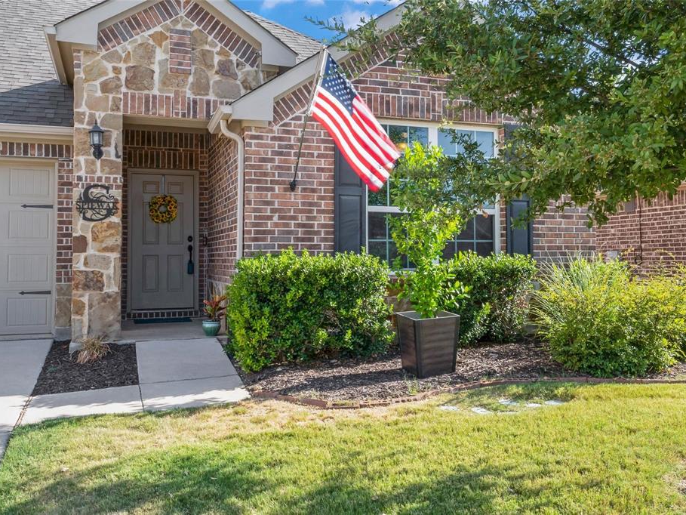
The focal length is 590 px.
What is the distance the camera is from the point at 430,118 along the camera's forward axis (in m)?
7.97

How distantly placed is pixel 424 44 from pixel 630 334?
4.08 metres

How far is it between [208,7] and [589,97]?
6233 millimetres

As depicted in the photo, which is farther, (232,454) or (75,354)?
(75,354)

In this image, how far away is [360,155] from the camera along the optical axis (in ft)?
18.8

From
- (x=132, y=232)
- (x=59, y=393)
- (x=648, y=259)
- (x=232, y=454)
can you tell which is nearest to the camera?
(x=232, y=454)

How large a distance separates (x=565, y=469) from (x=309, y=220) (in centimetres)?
474

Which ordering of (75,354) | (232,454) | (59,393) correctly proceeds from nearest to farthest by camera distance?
1. (232,454)
2. (59,393)
3. (75,354)

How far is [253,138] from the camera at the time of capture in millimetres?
7346

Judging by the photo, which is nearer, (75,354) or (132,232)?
(75,354)

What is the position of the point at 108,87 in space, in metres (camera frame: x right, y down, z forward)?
(-3.01, -2.18, 7.69)

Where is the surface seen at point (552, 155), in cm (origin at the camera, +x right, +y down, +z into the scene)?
(90, -43, 251)

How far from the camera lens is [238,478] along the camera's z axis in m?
3.45

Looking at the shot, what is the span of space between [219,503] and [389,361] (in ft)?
12.4

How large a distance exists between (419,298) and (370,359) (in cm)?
105

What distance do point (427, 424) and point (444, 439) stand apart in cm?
33

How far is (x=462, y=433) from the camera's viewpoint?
417 centimetres

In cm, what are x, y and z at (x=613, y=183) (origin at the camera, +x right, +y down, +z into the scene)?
(125, -34, 271)

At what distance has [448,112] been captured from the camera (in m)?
7.87

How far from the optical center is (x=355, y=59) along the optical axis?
25.3 ft

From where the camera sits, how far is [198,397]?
5335 millimetres

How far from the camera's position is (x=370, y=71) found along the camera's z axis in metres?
7.77

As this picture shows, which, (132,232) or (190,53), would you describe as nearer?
(190,53)
